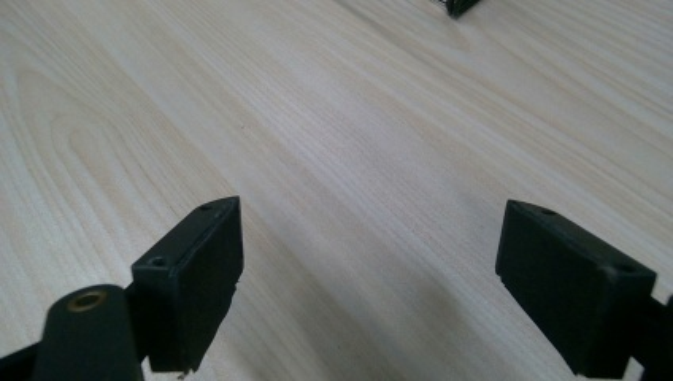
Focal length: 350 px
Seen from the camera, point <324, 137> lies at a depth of 15.3 centimeters.
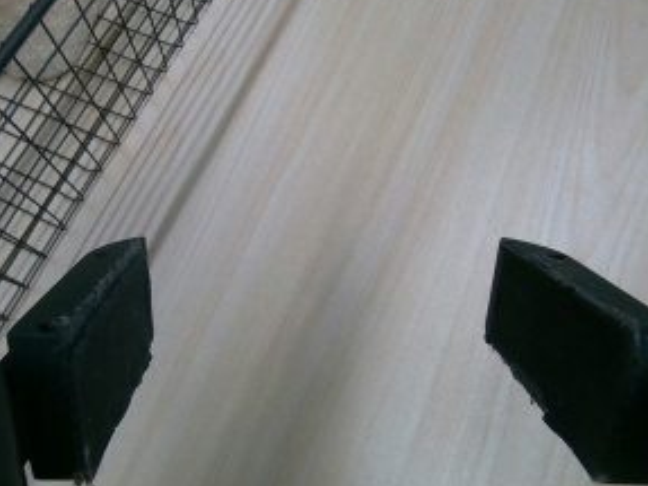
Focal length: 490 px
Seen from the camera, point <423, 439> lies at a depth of 17.5 centimeters.
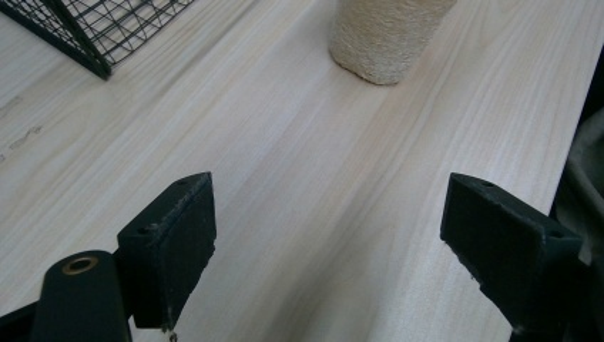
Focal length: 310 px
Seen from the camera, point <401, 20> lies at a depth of 15.1 centimeters.
